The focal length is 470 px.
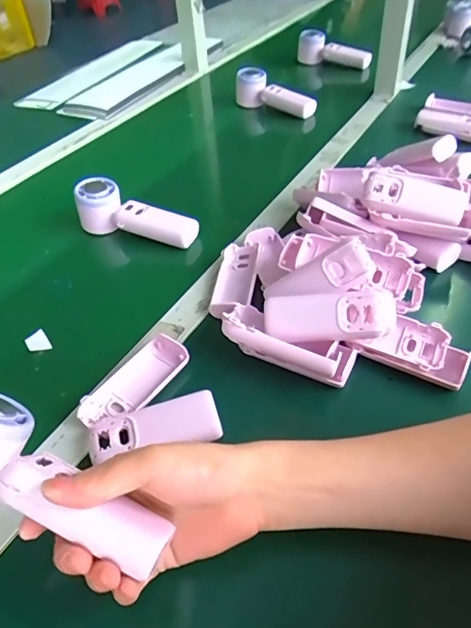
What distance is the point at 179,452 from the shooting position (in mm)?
279

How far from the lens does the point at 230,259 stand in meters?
0.531

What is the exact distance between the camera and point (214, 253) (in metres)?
1.411

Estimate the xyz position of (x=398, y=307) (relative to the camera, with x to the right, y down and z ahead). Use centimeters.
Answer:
(15.1, -0.6, 43.0)

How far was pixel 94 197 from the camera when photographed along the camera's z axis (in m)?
0.586

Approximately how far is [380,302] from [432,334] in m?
0.066

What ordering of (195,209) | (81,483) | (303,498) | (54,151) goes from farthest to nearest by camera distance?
(195,209) > (54,151) > (303,498) > (81,483)

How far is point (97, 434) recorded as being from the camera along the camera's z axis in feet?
1.231

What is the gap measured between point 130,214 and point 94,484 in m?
0.395

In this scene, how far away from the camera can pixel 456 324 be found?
51.0 centimetres

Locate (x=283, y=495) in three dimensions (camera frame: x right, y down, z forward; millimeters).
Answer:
(31, 116, 297)

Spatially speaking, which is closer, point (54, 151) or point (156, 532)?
point (156, 532)

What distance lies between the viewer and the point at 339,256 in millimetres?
421

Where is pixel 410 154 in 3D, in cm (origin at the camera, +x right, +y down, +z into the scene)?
(22.7, -20.7, 60.4)

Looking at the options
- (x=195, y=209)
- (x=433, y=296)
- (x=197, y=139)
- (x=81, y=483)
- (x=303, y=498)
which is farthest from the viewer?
(x=195, y=209)

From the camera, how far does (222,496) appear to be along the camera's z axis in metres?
0.283

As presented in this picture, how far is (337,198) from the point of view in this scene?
52.2 cm

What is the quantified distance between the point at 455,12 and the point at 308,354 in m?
1.059

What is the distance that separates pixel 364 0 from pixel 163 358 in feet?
6.127

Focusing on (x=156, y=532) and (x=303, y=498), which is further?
(x=303, y=498)

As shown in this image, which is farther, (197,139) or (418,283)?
(197,139)

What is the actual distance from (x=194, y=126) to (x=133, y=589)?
107.9 cm

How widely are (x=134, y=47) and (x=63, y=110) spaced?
51.7 centimetres
